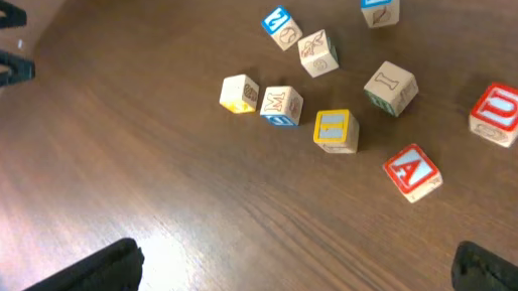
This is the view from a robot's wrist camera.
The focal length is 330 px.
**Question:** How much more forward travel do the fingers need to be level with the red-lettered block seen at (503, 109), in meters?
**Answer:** 0.142m

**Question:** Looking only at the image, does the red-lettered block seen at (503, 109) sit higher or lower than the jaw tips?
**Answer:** higher

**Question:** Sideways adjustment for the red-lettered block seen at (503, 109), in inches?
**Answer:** right 5.6in

